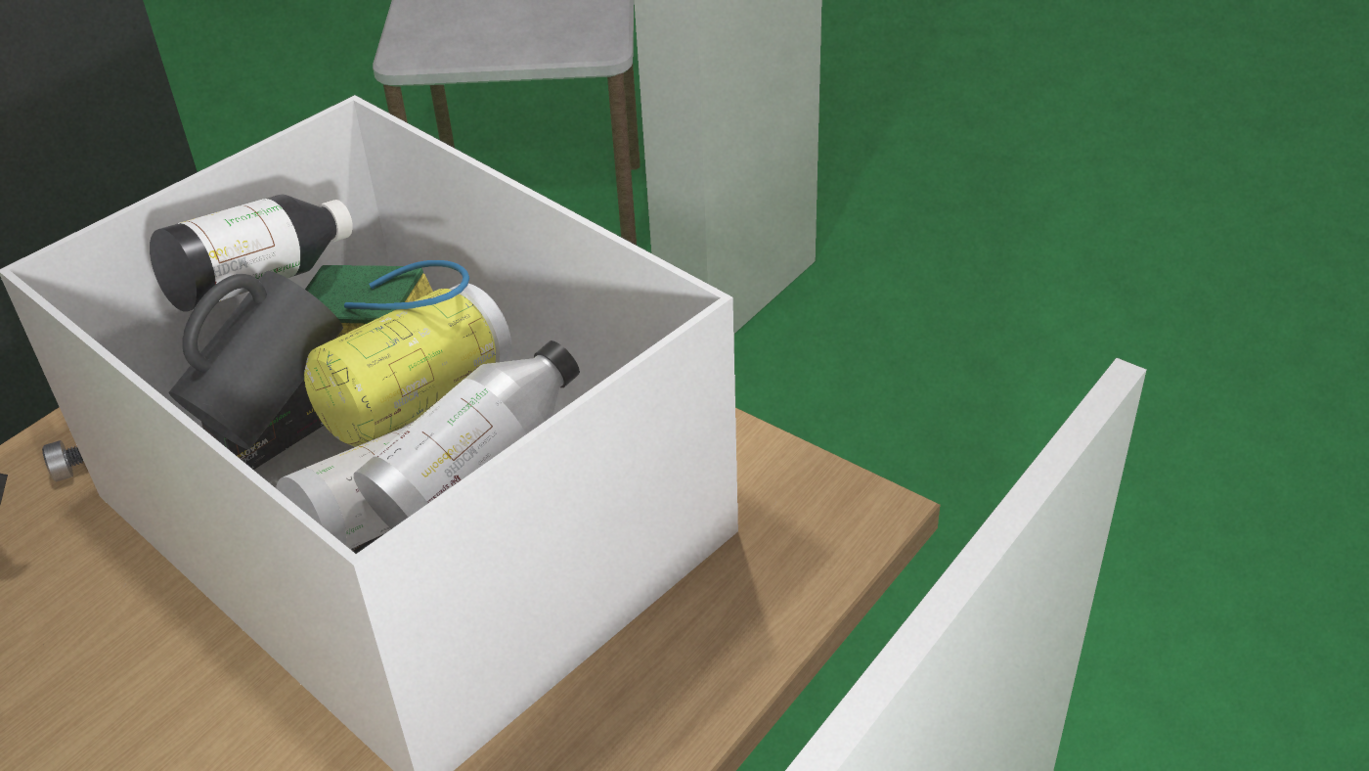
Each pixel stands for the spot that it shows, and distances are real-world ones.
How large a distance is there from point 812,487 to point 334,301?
1.264 ft

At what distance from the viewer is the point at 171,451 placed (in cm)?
88.6

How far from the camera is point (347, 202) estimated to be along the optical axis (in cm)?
115.3

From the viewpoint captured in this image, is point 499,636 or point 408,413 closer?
point 499,636

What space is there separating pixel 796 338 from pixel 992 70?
3.430ft

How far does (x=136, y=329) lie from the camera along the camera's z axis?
3.466ft

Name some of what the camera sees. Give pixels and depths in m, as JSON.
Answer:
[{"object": "mug", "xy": [251, 354], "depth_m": 0.967}]

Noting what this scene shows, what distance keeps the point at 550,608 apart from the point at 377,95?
2.531 meters

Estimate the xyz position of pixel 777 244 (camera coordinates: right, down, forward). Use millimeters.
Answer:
(167, -253, 2534)

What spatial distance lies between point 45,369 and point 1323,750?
1614mm

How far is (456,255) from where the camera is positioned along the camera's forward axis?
1.126m

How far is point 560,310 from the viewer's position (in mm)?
1055

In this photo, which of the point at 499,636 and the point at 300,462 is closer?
the point at 499,636

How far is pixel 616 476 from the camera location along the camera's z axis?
2.942ft

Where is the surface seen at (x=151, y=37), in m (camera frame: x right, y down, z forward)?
(-0.537, -0.350, 1.424)

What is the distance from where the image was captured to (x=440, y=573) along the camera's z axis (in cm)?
80.6

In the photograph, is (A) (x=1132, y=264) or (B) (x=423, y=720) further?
(A) (x=1132, y=264)

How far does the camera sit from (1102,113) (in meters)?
3.041
